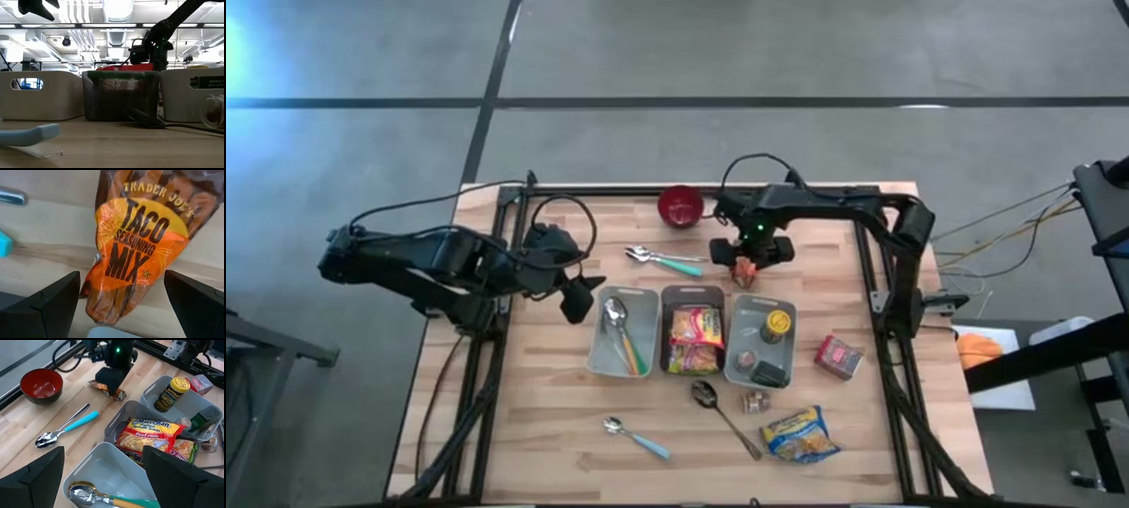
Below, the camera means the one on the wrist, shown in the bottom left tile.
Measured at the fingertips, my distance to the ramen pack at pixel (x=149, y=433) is 0.271 m.
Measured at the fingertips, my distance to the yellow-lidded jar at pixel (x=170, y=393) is 0.387 m.
